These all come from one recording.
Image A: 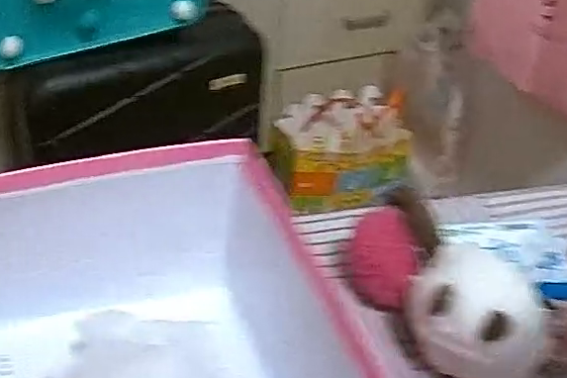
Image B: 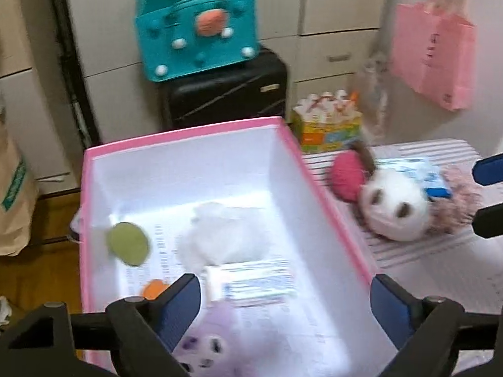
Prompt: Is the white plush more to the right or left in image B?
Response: right

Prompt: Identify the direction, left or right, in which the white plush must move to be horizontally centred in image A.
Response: left

